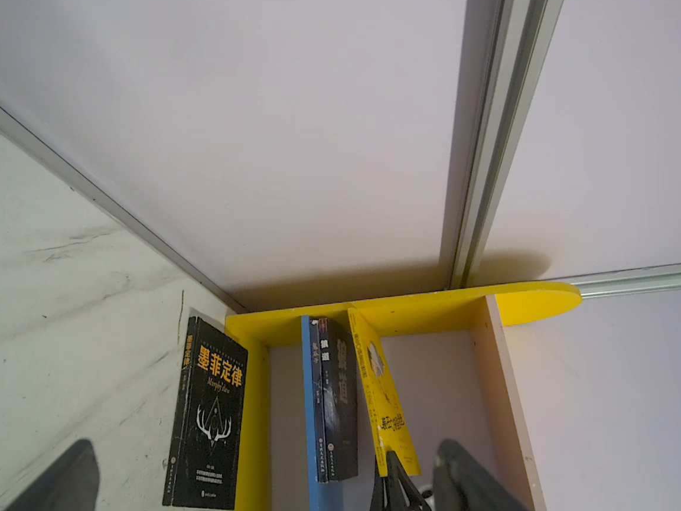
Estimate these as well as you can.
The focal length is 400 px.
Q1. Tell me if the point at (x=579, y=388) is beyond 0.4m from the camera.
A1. Yep.

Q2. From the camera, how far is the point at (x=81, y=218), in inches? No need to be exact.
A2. Approximately 14in.

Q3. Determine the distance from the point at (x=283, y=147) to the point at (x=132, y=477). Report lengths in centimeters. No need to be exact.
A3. Approximately 35cm.

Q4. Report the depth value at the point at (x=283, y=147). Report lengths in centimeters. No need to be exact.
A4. Approximately 39cm.

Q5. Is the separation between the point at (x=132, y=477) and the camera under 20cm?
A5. Nope.

